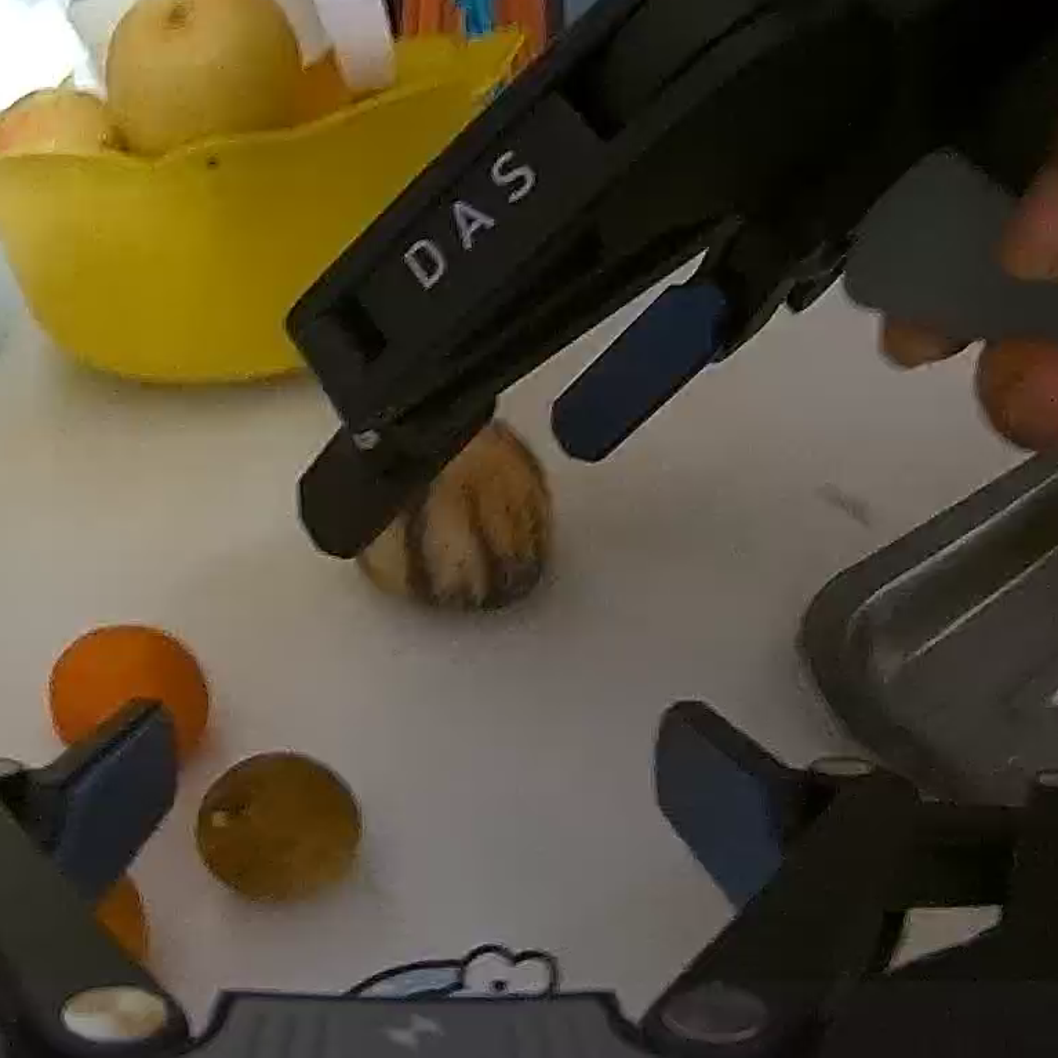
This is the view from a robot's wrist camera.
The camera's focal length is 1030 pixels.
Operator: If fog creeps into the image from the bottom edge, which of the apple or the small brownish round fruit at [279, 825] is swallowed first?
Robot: the small brownish round fruit
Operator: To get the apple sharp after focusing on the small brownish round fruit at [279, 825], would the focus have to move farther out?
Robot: yes
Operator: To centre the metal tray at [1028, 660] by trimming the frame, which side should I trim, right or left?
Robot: left
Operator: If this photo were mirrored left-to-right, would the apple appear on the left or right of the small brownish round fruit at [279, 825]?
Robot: right
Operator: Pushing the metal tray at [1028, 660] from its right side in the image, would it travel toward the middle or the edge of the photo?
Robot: the middle
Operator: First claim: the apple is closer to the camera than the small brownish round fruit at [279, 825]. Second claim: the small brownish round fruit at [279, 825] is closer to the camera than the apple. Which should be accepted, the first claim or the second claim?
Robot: the second claim
